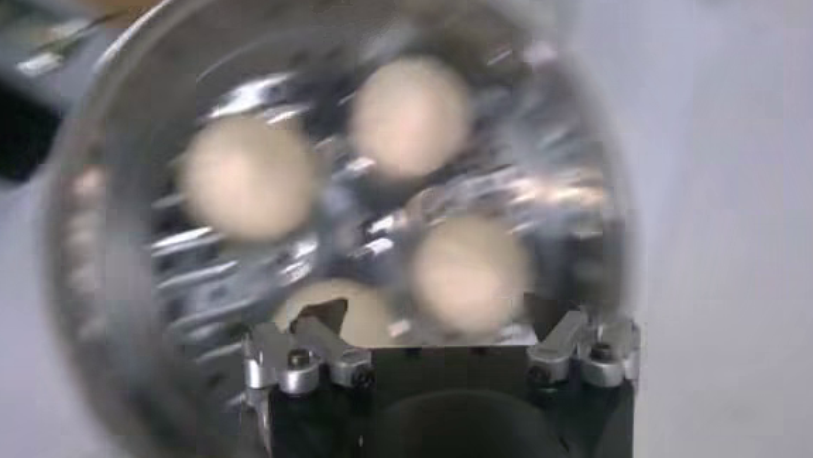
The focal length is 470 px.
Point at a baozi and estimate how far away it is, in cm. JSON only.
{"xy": [411, 115], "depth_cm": 29.5}
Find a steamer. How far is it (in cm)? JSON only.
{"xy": [99, 178], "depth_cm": 23.2}
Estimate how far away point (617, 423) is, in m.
0.13
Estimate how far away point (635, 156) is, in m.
0.57
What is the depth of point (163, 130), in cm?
27.2
